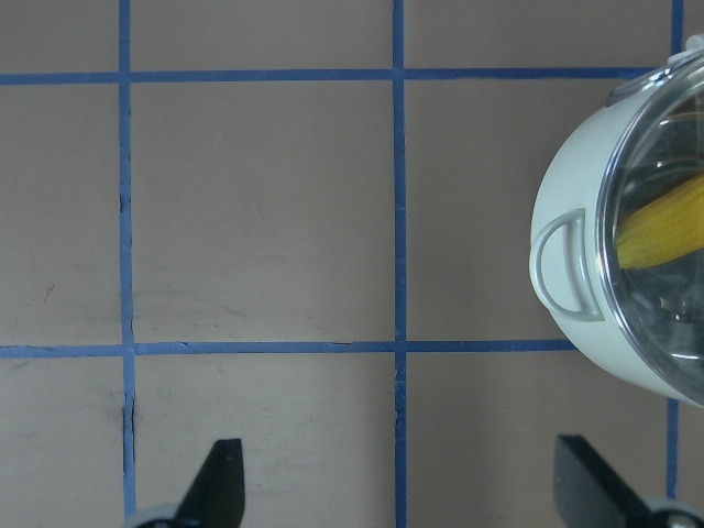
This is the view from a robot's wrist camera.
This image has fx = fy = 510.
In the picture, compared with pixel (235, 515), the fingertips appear higher.
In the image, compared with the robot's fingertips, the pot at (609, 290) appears higher.
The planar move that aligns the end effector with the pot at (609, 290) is 14.2 centimeters right and 2.7 centimeters up.
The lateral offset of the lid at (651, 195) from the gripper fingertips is 21.3 centimeters right.
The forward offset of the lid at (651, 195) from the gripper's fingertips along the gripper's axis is 23.6 centimeters.
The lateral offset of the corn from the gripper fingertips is 20.5 centimeters right.
